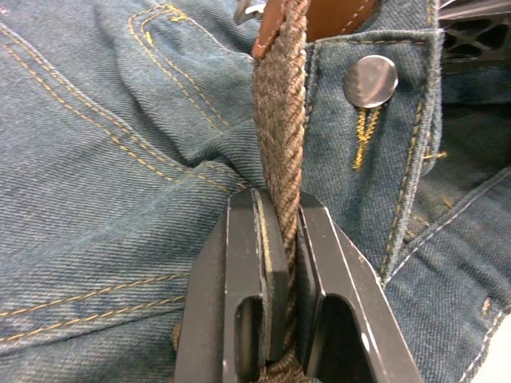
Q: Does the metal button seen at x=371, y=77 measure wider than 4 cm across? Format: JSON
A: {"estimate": false}
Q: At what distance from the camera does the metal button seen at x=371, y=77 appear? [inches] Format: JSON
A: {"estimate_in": 4}
